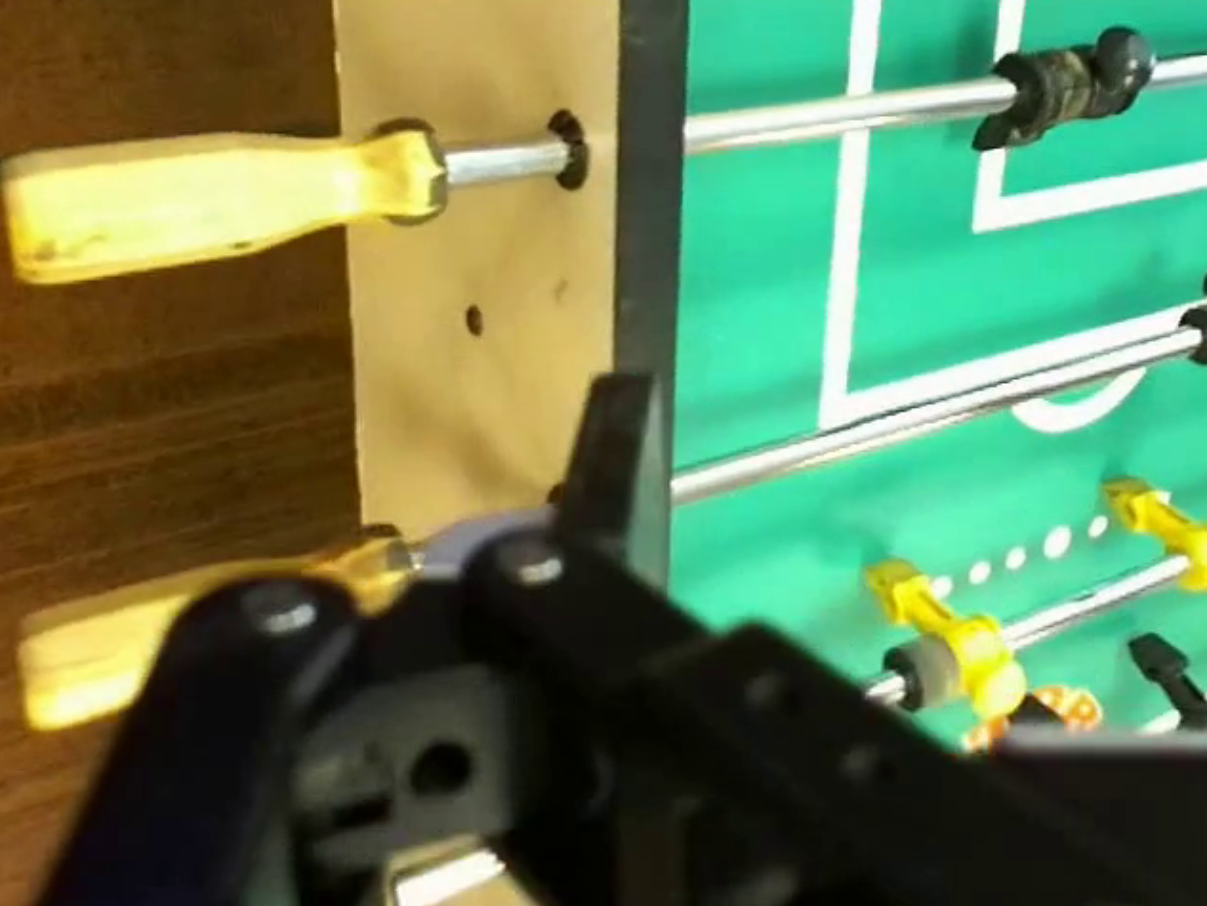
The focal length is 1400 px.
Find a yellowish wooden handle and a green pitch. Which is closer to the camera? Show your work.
Yellowish wooden handle: at (126, 205), depth ≈ 40.7 cm
Green pitch: at (899, 258), depth ≈ 72.2 cm
Compare the depths: 40.7 < 72.2
Closer to the camera: yellowish wooden handle
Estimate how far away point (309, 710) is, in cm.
9.7
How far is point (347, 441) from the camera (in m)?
1.609
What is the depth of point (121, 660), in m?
0.471
